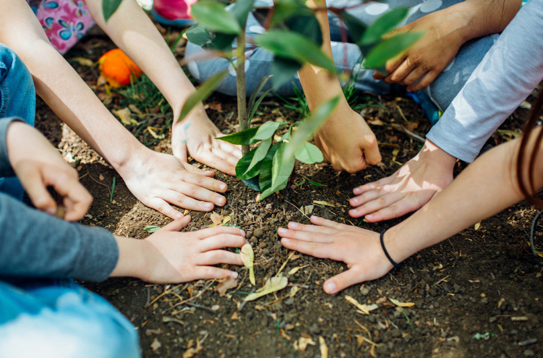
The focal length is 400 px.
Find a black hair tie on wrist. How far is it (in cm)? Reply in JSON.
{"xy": [386, 252], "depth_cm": 42.2}
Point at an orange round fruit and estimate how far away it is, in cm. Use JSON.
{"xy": [118, 68], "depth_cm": 67.1}
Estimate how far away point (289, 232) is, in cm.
45.2
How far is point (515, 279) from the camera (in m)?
0.442
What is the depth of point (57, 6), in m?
0.694
